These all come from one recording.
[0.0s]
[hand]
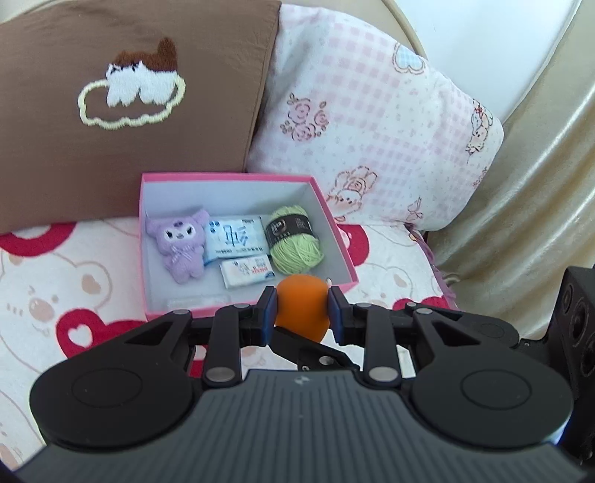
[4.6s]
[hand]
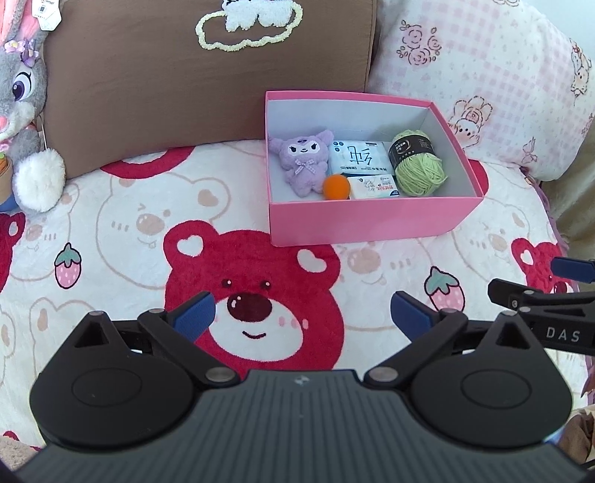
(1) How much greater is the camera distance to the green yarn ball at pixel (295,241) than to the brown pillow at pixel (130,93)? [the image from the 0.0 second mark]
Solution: Around 15.6 centimetres deeper.
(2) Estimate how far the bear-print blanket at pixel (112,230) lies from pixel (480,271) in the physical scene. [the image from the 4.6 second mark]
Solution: They're about 58.9 centimetres apart.
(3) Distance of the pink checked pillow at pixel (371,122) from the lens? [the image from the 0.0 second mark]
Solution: It's 44.4 centimetres away.
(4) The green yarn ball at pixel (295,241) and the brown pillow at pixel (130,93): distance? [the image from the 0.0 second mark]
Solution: Approximately 32.6 centimetres.
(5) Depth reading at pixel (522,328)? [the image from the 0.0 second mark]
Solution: I'd estimate 58.1 centimetres.
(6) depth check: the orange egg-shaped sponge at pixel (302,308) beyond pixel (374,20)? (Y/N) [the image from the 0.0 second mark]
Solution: N
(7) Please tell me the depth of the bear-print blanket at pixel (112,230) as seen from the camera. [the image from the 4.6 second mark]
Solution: I'd estimate 36.5 centimetres.
